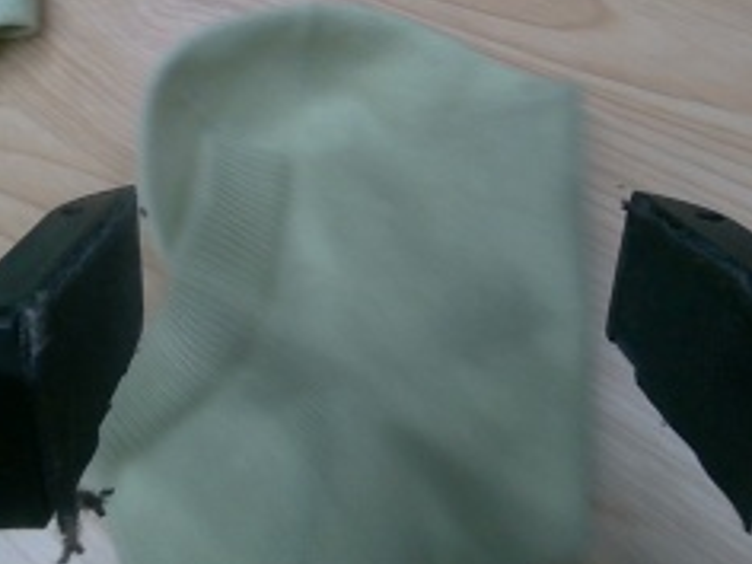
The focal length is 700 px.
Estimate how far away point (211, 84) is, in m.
0.151
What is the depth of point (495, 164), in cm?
14.2
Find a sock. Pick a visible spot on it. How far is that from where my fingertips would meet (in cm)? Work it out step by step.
Where the fingertips would meet: pixel (362, 243), depth: about 11.2 cm
Sock: pixel (345, 450), depth: about 12.2 cm
Ahead = object depth - fingertip depth = 12.2 - 11.2 = 1.0 cm
Right of the fingertips: about -0.2 cm
Down from the fingertips: about 3.7 cm
Total distance = sqrt(ahead^2 + right^2 + down^2) = sqrt(1.0^2 + (-0.2)^2 + 3.7^2) = 3.8 cm
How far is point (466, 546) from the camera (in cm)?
11.6
